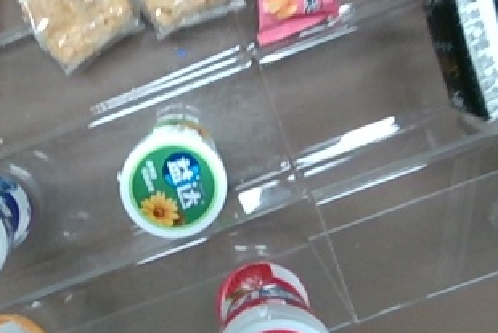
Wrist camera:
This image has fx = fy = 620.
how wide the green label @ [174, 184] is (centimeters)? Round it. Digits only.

4

